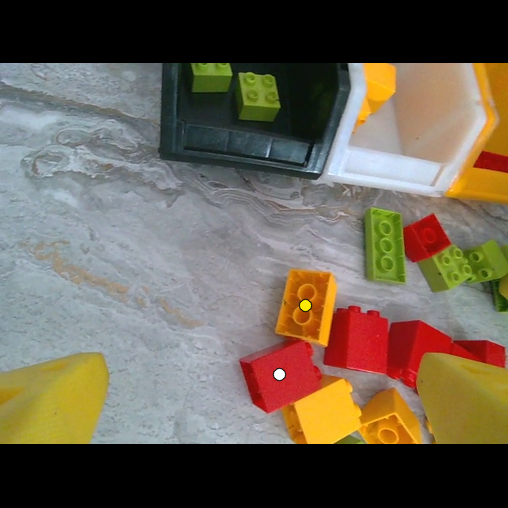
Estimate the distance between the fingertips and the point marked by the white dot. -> About 10.4 cm.
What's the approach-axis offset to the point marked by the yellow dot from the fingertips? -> Roughly 11.4 cm ahead of the tips.
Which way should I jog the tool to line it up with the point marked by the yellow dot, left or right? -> I'm going with right.
